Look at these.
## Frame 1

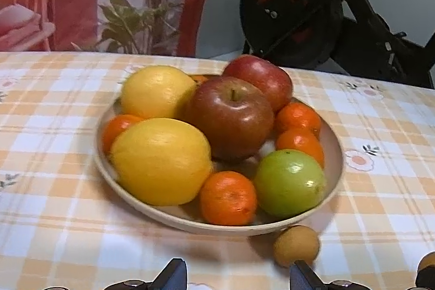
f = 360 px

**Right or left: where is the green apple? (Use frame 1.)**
right

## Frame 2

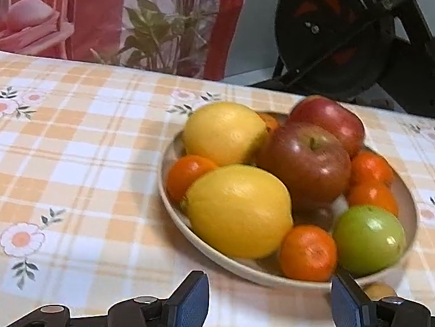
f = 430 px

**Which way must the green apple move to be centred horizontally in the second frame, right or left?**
left

